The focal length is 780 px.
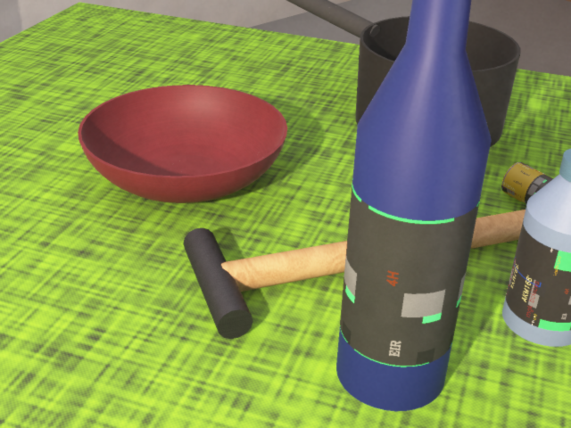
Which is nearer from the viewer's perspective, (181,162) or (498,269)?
(498,269)

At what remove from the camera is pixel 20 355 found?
0.549 metres

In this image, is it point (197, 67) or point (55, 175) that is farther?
point (197, 67)

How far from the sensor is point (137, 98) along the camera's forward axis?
0.800 meters

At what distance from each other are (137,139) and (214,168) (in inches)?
3.47

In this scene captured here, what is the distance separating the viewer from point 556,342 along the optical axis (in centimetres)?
57.1

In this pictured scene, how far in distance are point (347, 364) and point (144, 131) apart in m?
0.385

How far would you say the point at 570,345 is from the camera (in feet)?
1.885

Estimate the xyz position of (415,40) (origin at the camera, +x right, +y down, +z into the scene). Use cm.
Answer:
(6.8, -9.1, 40.8)

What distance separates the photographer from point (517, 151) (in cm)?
83.3

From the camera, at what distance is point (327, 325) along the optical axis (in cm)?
58.5

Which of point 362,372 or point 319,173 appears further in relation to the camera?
point 319,173

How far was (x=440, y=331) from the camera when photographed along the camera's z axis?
0.486 metres

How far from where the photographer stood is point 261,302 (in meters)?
0.606

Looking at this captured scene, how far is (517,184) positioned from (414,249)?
1.054 feet

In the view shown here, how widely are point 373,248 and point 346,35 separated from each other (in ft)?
10.895

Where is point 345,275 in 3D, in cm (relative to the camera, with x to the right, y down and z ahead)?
(3.8, 3.9, 49.6)
